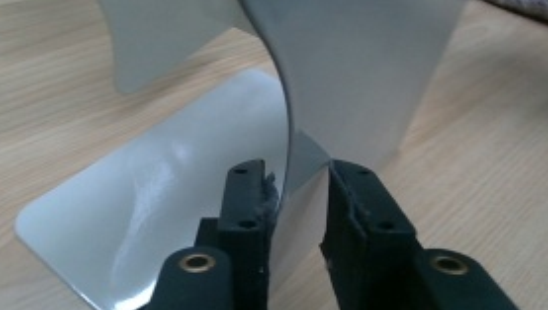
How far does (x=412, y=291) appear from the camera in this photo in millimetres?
71

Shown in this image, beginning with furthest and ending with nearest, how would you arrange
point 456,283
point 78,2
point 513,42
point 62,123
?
point 513,42
point 78,2
point 62,123
point 456,283

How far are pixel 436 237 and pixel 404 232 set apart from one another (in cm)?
10.2

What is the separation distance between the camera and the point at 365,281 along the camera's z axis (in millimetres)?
76

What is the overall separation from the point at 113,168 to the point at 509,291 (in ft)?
0.50

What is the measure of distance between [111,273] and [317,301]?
67 millimetres

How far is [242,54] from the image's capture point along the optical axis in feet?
0.78

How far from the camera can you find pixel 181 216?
0.15 meters

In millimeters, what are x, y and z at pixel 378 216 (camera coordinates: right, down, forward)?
(19, 11, 79)

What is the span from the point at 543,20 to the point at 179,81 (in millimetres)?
283

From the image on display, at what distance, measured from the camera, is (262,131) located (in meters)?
0.20

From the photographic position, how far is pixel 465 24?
309 mm

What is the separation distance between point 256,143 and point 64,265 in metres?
0.09

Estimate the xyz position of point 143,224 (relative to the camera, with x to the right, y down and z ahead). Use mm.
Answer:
(-47, 25, 150)

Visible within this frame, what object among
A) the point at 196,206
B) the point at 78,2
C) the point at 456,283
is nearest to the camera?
the point at 456,283

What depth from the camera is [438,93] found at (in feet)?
0.78

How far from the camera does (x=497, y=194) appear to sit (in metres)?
0.19

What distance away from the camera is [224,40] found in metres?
0.25

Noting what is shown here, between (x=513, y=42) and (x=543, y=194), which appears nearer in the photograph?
(x=543, y=194)

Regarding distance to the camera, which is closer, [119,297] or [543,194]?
[119,297]

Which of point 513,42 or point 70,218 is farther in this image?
point 513,42

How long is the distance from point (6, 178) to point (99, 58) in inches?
3.40

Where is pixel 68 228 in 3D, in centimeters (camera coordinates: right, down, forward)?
(-7.1, 2.5, 14.4)
